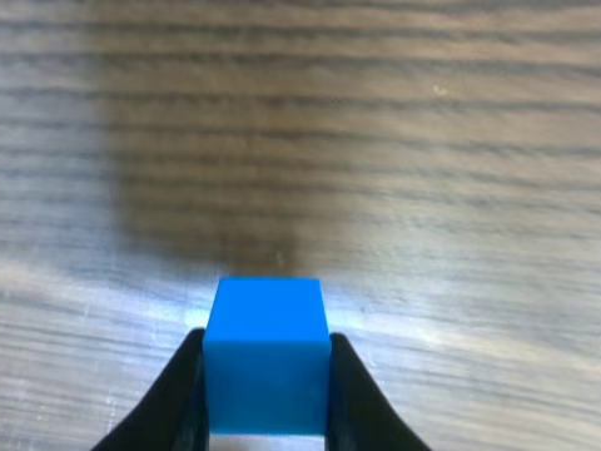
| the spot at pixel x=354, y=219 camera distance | 11.7 cm |
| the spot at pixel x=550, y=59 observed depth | 10.5 cm |
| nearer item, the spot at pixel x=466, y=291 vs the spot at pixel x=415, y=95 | the spot at pixel x=415, y=95 |
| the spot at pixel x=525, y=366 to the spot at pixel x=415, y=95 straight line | 9.6 cm |
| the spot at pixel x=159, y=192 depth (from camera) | 11.0 cm |
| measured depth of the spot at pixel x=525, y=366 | 13.8 cm |
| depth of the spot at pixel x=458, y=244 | 12.1 cm |
